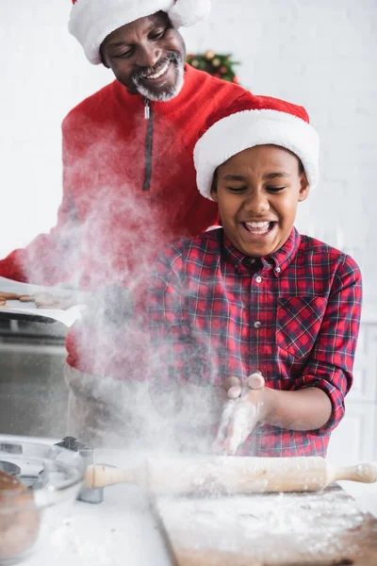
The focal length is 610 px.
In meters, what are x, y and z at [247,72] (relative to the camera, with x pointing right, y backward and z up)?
(0.31, -3.25, 1.12)

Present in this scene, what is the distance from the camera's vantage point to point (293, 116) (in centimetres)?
122

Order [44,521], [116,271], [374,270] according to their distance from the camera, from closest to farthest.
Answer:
[44,521] < [116,271] < [374,270]

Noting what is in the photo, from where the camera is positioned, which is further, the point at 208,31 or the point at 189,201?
the point at 208,31

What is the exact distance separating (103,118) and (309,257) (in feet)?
2.02

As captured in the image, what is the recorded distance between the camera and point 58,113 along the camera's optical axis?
336 centimetres

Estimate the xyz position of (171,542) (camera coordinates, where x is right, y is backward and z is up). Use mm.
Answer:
(-20, -720, -304)

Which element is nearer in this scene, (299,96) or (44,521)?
(44,521)

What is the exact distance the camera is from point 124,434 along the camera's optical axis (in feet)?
4.55

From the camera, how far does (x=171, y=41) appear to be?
1331 mm

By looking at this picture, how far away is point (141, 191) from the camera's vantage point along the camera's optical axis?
1.45 metres

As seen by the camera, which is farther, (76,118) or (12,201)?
(12,201)

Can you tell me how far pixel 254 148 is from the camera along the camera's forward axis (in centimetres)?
119

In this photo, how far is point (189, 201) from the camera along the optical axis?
1423 mm

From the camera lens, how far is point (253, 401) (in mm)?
1060

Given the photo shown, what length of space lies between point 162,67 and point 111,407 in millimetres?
777

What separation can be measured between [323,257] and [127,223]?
0.50 metres

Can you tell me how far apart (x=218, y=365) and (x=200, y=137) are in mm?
497

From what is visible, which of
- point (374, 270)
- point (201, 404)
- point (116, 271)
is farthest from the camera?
point (374, 270)

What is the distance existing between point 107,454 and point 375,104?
273 centimetres

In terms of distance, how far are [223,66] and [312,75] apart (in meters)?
0.47

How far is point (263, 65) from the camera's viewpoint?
3.24 m

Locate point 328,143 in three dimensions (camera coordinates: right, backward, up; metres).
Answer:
(0.73, -3.20, 0.72)
